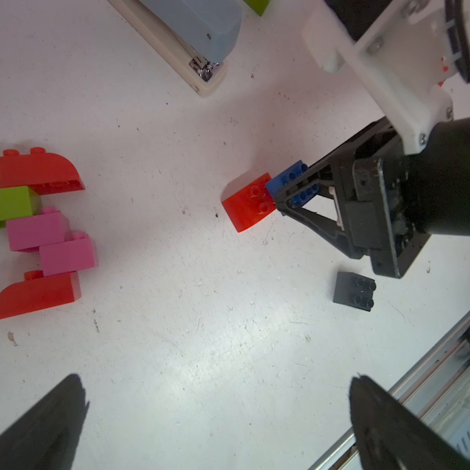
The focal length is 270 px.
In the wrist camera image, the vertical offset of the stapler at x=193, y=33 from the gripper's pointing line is 0.125 m up.
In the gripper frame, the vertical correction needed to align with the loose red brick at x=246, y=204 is 0.003 m up.
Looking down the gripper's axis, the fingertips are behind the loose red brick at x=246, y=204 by 0.169 m.
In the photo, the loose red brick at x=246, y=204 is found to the right of the gripper.
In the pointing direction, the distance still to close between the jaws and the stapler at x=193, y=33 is 0.184 m.
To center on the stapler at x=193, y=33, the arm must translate left.
